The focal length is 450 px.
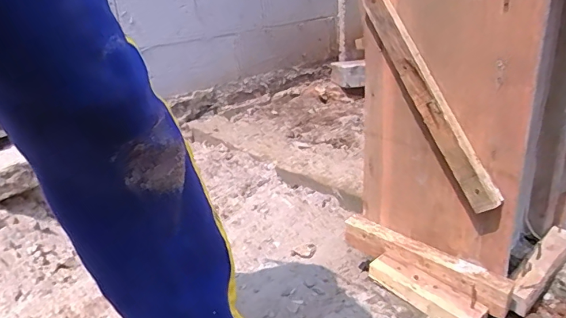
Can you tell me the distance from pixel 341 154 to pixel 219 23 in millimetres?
795

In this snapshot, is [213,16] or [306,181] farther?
[213,16]

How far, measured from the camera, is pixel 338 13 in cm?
213.8

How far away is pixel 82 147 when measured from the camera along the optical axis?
1.167 feet

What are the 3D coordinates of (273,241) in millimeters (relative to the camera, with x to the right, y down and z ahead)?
(-23, 212, 1148)

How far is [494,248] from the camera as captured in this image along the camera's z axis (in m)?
0.723

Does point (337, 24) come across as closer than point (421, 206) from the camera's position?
No

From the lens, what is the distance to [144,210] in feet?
1.297

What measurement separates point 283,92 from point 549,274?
148.2 centimetres

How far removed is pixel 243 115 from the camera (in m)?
1.960

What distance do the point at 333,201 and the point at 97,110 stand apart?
0.960m

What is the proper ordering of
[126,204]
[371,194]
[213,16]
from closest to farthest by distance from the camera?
[126,204] < [371,194] < [213,16]

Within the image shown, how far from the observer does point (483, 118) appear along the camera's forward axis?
2.169 ft

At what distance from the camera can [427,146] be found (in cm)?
74.2

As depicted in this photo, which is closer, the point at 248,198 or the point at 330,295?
the point at 330,295

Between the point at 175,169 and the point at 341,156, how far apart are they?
124.5cm

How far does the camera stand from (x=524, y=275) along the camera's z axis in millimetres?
789

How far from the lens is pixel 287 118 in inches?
78.33

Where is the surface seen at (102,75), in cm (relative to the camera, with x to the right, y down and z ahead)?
(-13.2, -6.2, 33.3)

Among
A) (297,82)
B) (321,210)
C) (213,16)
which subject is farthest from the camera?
(297,82)

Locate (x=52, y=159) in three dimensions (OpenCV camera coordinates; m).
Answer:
(-0.185, 0.000, 0.369)

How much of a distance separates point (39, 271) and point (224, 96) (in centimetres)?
111.5

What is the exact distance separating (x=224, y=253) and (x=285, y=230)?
677mm
